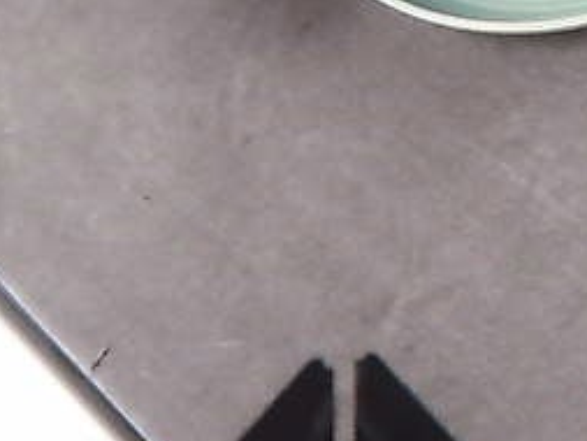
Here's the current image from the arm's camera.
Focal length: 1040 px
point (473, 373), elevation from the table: 0 cm.
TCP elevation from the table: 20 cm.
